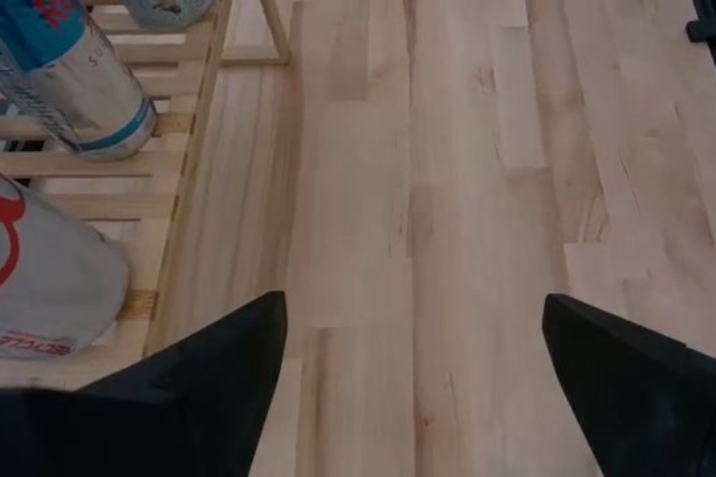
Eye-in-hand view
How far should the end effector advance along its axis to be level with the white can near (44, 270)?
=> about 4.3 cm
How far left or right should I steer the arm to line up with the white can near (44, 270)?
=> left 13.4 cm
